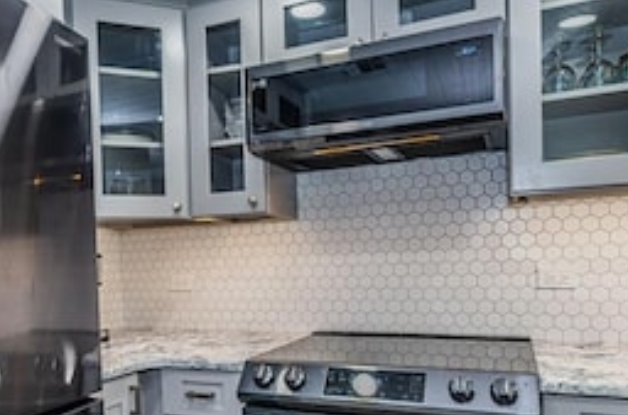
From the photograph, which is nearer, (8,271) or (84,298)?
(8,271)

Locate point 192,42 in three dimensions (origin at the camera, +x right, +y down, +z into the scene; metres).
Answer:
(-0.49, -0.63, 2.44)

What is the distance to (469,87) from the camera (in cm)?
189

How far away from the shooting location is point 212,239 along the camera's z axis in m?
2.67

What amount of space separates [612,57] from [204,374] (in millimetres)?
1607

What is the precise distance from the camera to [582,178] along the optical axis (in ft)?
6.25

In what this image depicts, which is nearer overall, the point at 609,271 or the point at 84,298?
the point at 84,298

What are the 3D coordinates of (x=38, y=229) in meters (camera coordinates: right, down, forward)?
(-0.63, 0.06, 1.33)

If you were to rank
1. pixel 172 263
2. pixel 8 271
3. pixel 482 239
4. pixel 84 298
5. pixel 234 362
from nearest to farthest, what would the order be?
pixel 8 271, pixel 84 298, pixel 234 362, pixel 482 239, pixel 172 263

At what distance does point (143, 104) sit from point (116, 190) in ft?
1.22

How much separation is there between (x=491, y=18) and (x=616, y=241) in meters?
0.87

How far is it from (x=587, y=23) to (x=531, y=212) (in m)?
0.63

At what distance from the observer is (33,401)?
1.27m

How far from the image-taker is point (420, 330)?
2.32 metres

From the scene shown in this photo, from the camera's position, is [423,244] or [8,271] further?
[423,244]

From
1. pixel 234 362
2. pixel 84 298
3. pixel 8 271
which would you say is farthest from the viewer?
pixel 234 362

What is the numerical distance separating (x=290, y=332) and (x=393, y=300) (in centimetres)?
45

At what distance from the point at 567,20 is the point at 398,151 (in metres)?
0.64

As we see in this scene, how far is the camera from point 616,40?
2.01 metres

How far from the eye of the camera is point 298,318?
2504mm

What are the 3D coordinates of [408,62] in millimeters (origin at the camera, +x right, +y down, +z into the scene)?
(276, -427, 1942)

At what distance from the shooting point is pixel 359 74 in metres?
1.99

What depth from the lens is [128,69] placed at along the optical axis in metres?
2.39
